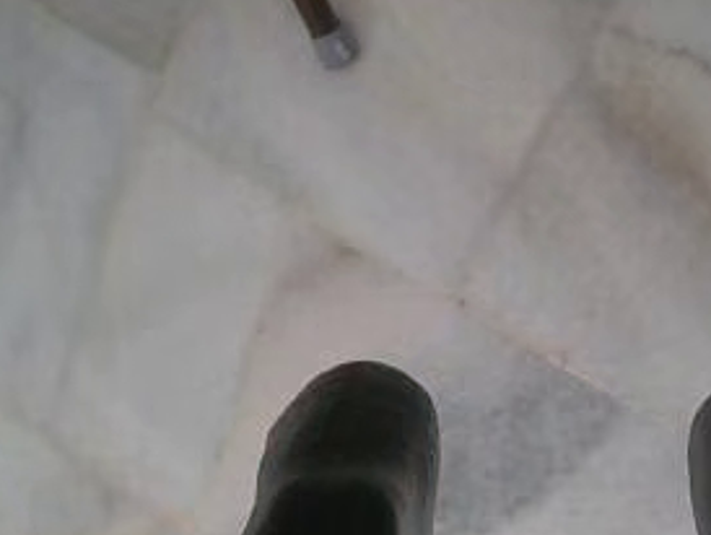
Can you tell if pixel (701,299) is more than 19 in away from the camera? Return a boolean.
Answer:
True
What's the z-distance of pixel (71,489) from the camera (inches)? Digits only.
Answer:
31.8
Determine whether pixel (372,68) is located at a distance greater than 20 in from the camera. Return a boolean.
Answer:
True
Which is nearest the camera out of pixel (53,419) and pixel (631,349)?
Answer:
pixel (631,349)
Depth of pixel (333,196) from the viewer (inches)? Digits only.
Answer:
28.0
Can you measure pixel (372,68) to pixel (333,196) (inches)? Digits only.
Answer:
3.3
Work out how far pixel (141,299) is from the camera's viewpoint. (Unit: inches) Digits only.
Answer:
30.7
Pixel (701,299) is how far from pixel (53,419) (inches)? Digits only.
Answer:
18.9
